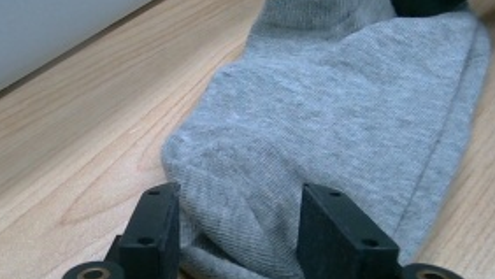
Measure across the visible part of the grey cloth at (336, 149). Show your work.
Actual span ≈ 8.3 cm
Opposite edges: (209, 86), (442, 202)
Apparent span = √((442 − 209)² + (202 − 86)²) = 260 px
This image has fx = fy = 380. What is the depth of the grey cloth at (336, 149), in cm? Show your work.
Depth = focal length × actual span / apparent span = 380 × 8.3 / 260 = 12.1 cm
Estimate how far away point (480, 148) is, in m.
0.13
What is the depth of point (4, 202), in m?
0.13
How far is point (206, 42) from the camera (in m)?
0.17
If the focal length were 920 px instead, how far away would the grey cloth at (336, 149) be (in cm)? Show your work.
Depth = focal length × actual span / apparent span = 920 × 8.3 / 260 = 29.4 cm
